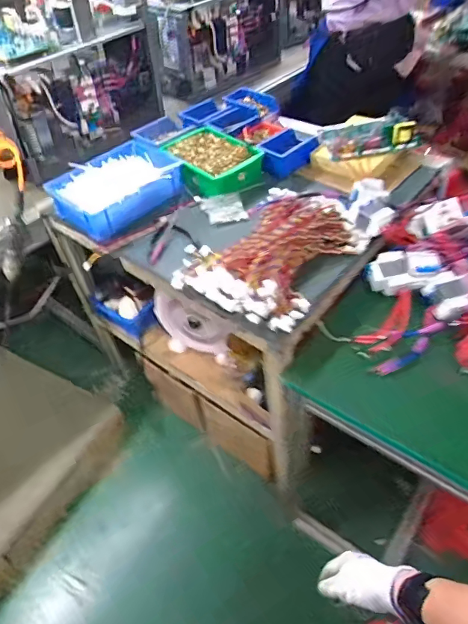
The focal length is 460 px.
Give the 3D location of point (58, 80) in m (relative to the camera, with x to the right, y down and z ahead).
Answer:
(-0.488, -0.644, 1.290)

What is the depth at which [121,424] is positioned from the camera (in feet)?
5.22

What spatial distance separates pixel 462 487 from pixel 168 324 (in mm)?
843

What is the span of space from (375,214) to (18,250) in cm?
89.6

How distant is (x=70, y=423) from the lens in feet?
5.49

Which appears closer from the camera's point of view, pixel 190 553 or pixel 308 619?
pixel 308 619

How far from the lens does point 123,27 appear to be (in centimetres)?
138.9

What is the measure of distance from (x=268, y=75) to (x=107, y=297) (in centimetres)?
128.2

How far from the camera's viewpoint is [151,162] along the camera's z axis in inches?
49.25

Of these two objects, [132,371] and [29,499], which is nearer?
[29,499]

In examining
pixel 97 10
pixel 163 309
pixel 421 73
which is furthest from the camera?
pixel 421 73

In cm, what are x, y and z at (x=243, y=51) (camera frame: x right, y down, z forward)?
(3.7, -103.2, 183.9)

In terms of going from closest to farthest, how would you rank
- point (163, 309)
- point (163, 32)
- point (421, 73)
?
point (163, 309) < point (163, 32) < point (421, 73)

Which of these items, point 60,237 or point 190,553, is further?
point 190,553

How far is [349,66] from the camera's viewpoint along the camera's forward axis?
1.72 meters

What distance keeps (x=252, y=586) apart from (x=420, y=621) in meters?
1.03

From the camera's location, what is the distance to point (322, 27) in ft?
5.89

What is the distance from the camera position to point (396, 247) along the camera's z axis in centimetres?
103.2

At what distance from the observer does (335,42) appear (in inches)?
69.00

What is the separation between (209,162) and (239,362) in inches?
20.87

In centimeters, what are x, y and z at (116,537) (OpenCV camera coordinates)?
(-36.3, 69.6, 143.5)

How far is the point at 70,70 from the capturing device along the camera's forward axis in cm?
131.2

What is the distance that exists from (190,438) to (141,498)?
247 millimetres
